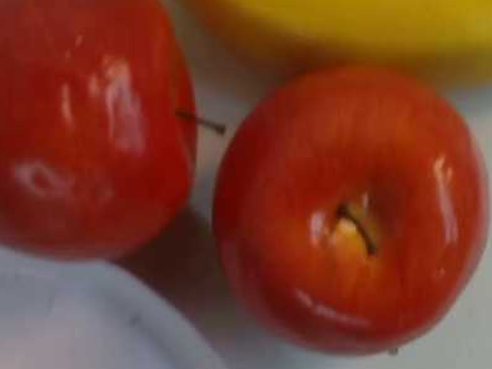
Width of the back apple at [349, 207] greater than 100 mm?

No

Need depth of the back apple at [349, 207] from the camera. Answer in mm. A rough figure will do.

197 mm

